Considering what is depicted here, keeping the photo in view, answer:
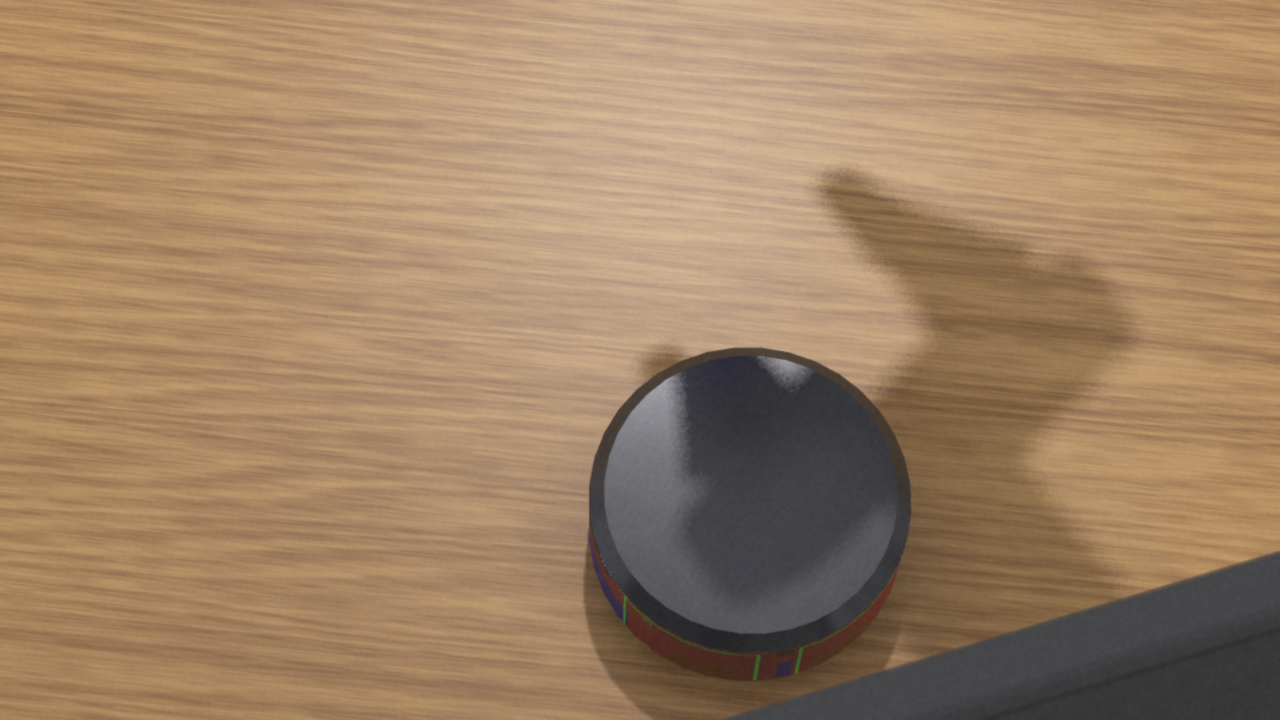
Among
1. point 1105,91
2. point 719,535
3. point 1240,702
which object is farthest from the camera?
point 1105,91

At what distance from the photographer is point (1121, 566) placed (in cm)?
87.7

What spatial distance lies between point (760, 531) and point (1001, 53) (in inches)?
6.96

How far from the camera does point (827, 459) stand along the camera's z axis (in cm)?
85.0

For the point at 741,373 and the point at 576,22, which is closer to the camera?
the point at 741,373

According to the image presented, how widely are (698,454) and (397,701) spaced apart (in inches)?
4.11

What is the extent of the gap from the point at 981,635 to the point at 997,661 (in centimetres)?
45.8

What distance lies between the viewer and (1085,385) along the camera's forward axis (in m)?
0.90

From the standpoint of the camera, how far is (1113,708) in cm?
43.9

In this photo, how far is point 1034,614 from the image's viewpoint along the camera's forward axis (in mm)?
871

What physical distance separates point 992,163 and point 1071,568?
12.2cm

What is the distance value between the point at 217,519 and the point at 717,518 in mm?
140

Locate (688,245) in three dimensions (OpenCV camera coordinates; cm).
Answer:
(1.4, -3.2, 90.9)

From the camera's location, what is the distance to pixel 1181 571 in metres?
0.88

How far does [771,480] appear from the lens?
2.780ft

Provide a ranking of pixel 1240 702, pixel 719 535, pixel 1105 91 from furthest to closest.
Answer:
pixel 1105 91 → pixel 719 535 → pixel 1240 702

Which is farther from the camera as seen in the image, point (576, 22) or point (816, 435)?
point (576, 22)

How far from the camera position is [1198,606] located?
0.42 metres

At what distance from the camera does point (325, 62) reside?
929 mm

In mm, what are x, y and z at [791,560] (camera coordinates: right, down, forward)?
(39, 52, 839)

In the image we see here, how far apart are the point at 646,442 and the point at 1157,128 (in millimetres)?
186

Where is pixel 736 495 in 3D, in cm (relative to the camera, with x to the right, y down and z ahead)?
(2.5, 3.5, 84.6)
